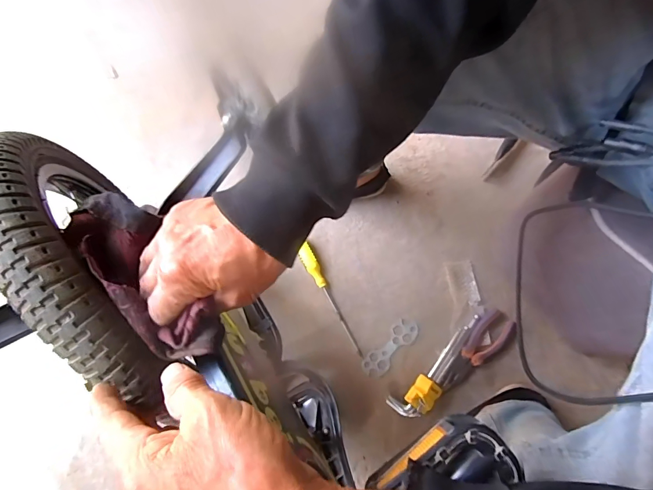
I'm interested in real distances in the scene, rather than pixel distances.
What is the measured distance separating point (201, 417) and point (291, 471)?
1.91 inches

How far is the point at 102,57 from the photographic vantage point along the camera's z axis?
0.898m

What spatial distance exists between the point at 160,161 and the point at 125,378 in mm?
703

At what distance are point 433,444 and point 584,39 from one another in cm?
33.0

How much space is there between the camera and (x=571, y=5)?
0.297 meters

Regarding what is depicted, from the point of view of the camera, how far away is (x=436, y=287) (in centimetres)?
71.7

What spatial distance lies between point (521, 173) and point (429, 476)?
723 mm

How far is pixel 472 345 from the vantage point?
676 millimetres

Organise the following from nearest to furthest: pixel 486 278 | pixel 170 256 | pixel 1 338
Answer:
1. pixel 170 256
2. pixel 1 338
3. pixel 486 278

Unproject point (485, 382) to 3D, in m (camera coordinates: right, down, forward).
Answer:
(0.282, 0.244, 0.673)

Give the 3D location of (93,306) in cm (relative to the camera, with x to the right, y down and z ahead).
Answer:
(-14.9, 4.0, 24.4)

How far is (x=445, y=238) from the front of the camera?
75.0 centimetres

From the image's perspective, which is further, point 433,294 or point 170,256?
point 433,294

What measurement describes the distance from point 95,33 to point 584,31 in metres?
1.052

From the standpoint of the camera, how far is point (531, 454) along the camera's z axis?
11.91 inches

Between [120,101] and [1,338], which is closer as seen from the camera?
[1,338]

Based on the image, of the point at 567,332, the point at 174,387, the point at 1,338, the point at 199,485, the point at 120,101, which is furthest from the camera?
the point at 120,101

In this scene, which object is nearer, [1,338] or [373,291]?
[1,338]

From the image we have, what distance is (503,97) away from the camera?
13.45 inches

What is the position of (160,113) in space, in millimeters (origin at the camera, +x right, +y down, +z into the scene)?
(-393, -312, 901)

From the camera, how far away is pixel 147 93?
0.912 meters

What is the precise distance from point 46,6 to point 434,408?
126.2 cm

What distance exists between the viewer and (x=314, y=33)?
1.017 m
